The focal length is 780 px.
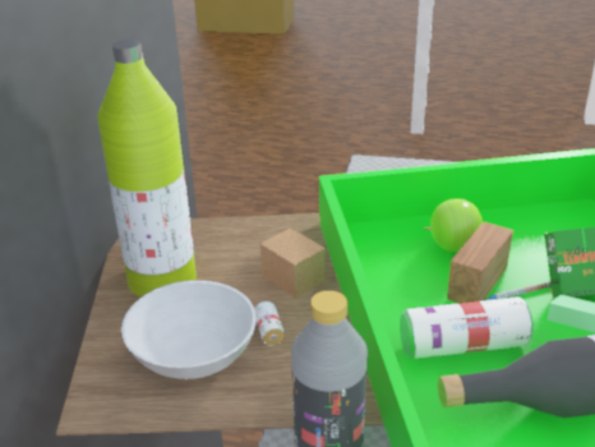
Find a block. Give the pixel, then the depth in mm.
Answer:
(582, 314), 809 mm

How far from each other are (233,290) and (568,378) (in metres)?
0.368

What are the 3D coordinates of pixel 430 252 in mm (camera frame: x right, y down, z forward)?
(174, 38, 1029)

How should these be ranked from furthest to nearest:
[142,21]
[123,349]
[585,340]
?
1. [142,21]
2. [123,349]
3. [585,340]

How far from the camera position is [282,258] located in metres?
0.944

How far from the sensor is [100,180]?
1.006 m

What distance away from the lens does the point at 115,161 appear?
86.3 cm

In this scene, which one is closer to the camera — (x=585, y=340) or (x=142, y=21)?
(x=585, y=340)

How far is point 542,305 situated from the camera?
0.932 meters

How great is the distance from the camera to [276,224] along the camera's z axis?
1100 mm

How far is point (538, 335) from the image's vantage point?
88.8cm

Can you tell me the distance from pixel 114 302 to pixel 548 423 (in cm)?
51.8

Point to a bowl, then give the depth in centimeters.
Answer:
(189, 328), 90.5 centimeters

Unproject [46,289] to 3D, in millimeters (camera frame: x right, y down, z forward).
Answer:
(-290, 76, 889)

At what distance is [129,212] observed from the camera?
0.895m

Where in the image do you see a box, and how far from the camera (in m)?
(293, 262), 0.934 m

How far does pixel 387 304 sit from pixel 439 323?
0.115 meters

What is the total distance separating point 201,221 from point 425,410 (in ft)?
1.498

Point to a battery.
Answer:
(268, 323)

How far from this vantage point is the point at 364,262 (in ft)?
3.323
